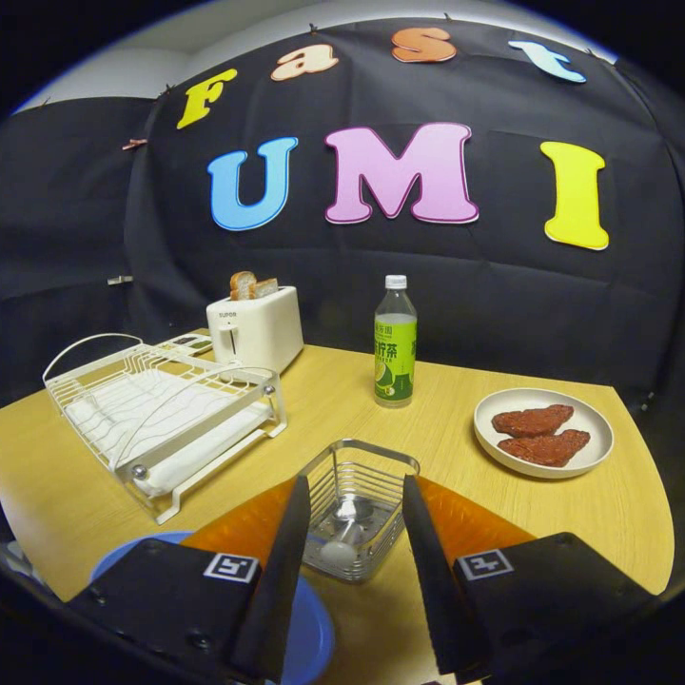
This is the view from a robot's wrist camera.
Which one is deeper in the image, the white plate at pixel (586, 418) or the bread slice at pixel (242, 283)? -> bread slice
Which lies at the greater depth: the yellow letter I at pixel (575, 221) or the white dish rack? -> yellow letter I
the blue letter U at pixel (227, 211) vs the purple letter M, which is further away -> blue letter U
